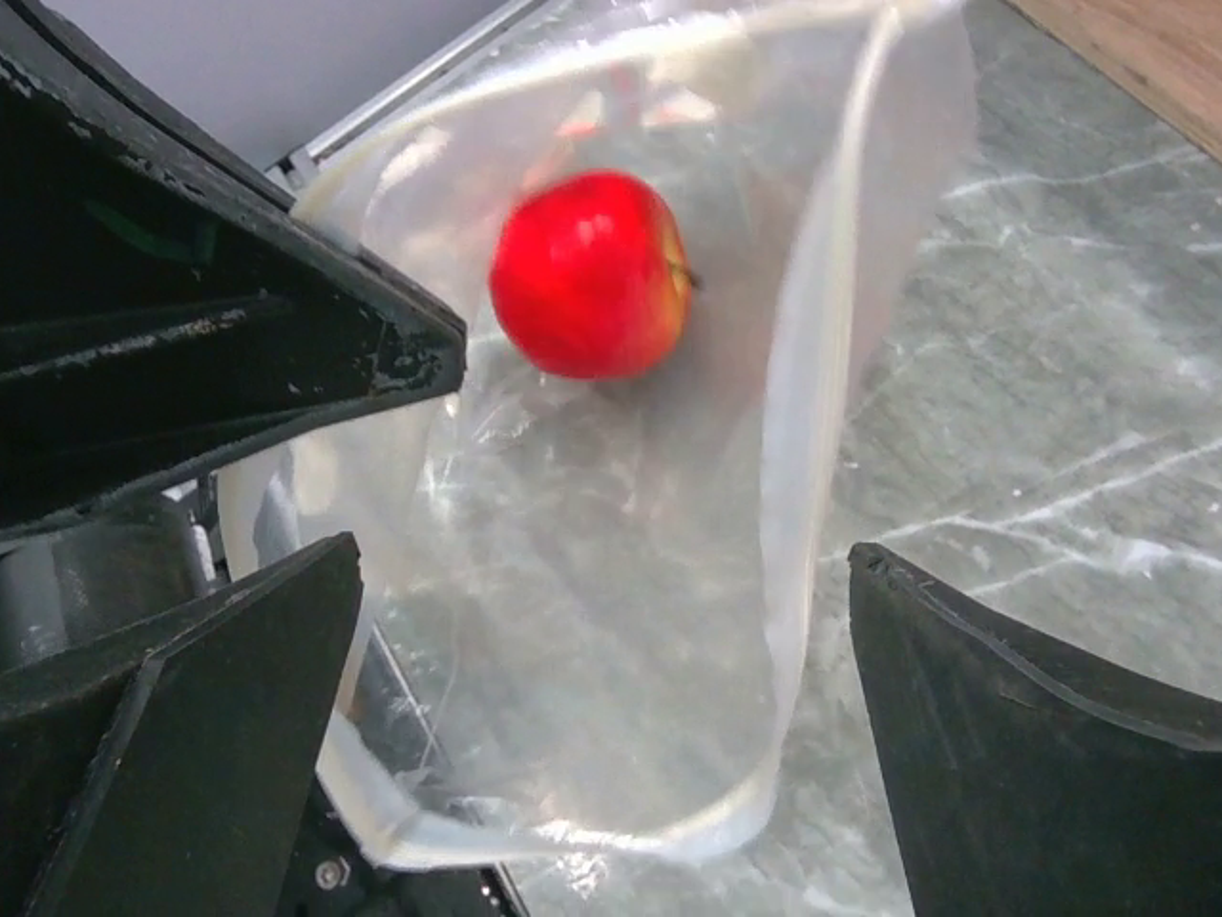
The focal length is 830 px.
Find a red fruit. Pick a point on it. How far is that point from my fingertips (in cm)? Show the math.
Where the fingertips would meet: pixel (597, 559), depth ~ 14.9 cm
Red fruit: pixel (589, 268), depth ~ 28.1 cm
Ahead = object depth - fingertip depth = 28.1 - 14.9 = 13.2 cm
Right of the fingertips ~ -0.8 cm
Down from the fingertips ~ -8.2 cm
Total distance = sqrt(ahead**2 + right**2 + down**2) = sqrt(13.2**2 + (-0.8)**2 + (-8.2)**2) = 15.6 cm
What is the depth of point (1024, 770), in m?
0.081
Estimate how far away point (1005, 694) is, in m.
0.085
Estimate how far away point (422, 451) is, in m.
0.378
